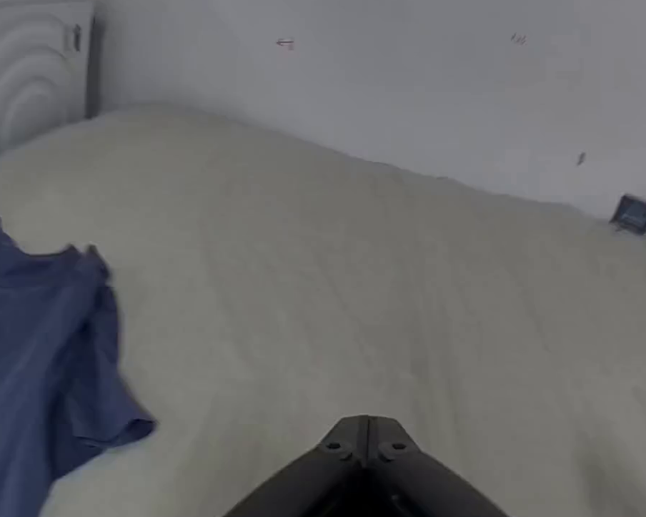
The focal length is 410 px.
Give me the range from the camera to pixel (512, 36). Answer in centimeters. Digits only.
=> 95.3
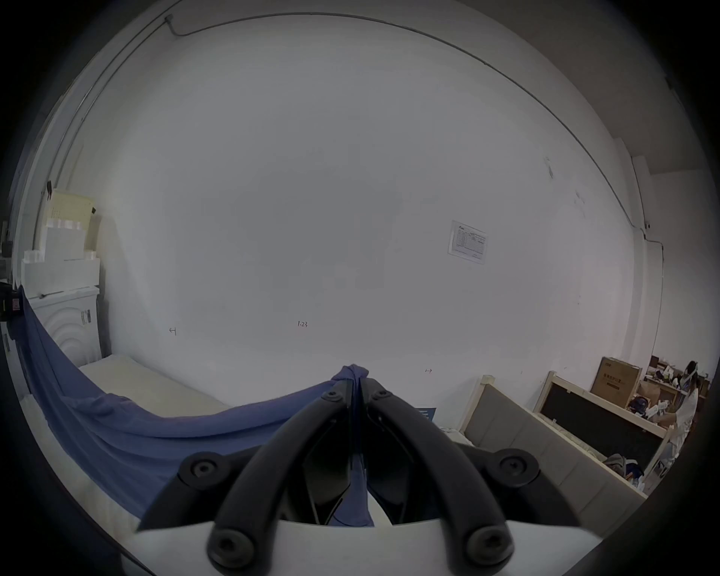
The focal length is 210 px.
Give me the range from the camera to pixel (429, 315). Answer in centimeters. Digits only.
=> 96.1
